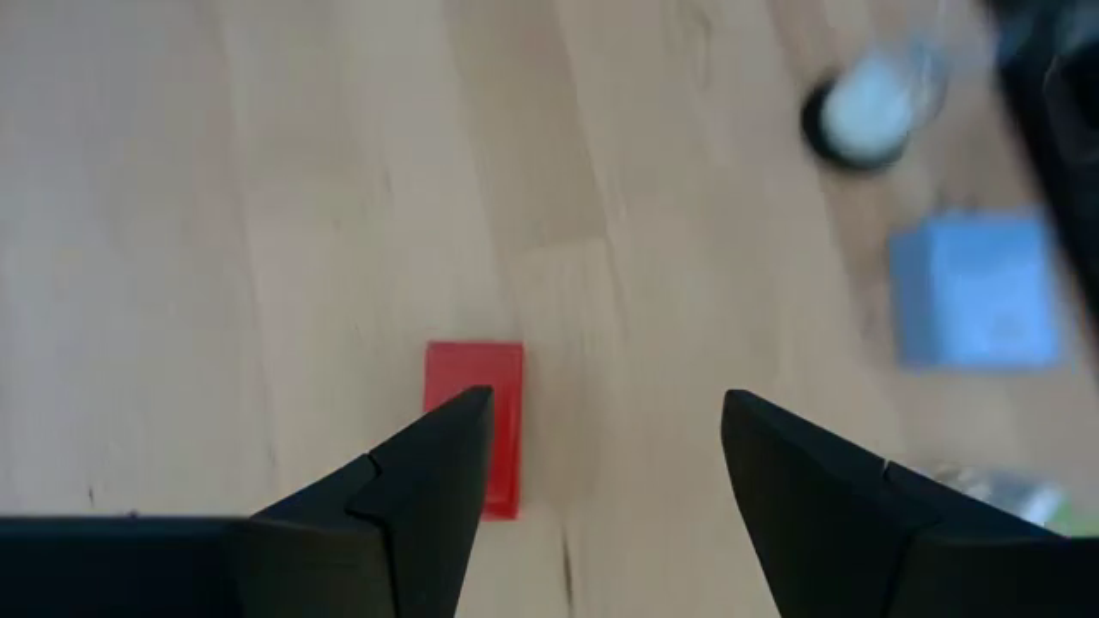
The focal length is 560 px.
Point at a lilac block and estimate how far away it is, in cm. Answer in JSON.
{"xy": [984, 287], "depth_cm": 20.3}
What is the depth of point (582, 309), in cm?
22.1
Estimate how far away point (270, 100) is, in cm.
23.0
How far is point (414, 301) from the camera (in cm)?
21.9
